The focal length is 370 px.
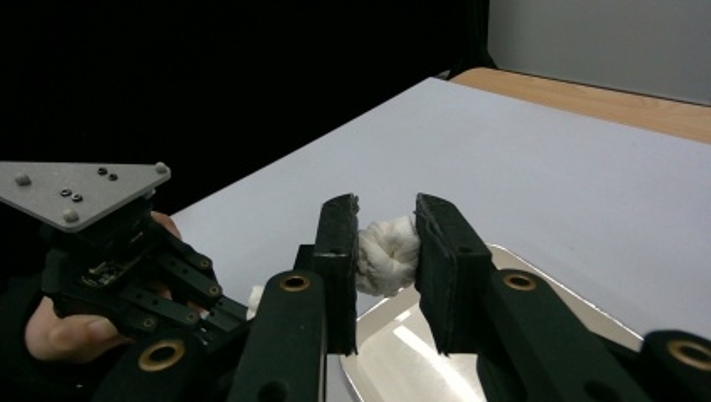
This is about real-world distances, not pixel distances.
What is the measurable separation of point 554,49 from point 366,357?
1.25m

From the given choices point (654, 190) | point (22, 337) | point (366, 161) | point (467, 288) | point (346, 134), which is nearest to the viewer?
point (467, 288)

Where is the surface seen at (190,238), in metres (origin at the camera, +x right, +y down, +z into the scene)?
(-0.204, 0.047, 0.450)

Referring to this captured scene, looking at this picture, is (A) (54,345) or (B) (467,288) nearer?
(B) (467,288)

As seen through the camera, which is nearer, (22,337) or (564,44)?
(22,337)

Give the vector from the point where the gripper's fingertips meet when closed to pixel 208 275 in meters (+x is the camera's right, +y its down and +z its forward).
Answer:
(-0.107, 0.044, 0.131)

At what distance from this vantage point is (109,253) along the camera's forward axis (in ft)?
0.70

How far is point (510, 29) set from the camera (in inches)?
47.79

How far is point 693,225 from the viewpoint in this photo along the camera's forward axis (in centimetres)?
26.6

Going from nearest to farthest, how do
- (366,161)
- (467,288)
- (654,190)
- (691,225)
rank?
(467,288)
(691,225)
(654,190)
(366,161)

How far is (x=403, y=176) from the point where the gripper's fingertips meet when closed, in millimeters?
313

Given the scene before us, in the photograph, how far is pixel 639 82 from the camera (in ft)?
3.51

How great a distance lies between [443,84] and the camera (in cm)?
58.9

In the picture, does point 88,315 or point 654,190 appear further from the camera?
point 654,190

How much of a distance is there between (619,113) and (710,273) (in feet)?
0.85

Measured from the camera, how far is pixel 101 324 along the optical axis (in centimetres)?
21.5

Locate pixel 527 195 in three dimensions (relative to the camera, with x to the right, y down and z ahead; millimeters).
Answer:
(161, -5, 339)

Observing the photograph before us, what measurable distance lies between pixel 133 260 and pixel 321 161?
1.009 ft

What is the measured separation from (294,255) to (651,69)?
1209mm

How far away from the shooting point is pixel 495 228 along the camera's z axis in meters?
0.32

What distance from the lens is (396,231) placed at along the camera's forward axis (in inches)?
3.49

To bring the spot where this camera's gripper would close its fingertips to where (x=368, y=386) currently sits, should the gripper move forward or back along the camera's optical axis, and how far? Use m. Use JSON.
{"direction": "forward", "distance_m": 0.130}

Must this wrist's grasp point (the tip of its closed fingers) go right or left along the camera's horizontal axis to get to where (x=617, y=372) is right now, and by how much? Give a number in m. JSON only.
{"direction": "right", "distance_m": 0.024}

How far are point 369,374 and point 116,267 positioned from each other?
0.18 metres

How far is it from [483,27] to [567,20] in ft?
1.04

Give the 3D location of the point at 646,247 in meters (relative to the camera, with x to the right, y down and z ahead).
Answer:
(0.213, 0.034, 0.264)

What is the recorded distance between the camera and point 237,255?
0.40m
